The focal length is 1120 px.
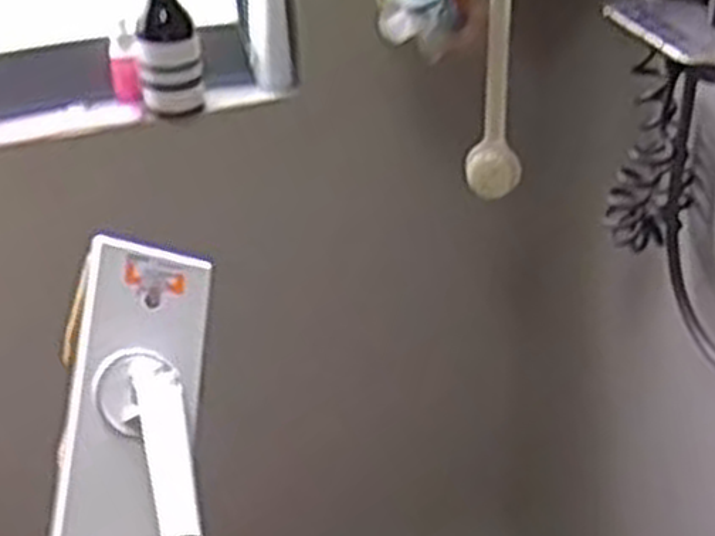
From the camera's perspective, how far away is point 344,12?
4.621 ft

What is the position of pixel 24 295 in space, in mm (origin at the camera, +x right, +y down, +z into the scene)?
(-463, 40, 1596)

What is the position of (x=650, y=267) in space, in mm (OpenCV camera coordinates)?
(356, 0, 1338)

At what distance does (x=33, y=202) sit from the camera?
153.7 centimetres

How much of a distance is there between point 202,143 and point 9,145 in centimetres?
23.8

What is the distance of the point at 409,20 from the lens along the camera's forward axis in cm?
132.3

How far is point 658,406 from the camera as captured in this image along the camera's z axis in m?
1.44

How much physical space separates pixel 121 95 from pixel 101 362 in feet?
2.05

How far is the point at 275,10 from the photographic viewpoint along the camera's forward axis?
144.5 centimetres

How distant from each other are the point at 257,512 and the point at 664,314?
72.8 cm

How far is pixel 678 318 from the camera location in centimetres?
131.2

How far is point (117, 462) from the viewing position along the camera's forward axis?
84.0cm

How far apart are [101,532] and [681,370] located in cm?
81.0

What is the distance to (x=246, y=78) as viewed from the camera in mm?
1502

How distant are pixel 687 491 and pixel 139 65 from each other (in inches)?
35.43

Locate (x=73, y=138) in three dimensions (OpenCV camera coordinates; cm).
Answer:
(-35.9, -16.3, 145.5)

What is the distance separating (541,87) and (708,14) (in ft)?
1.41

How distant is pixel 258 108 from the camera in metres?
1.48
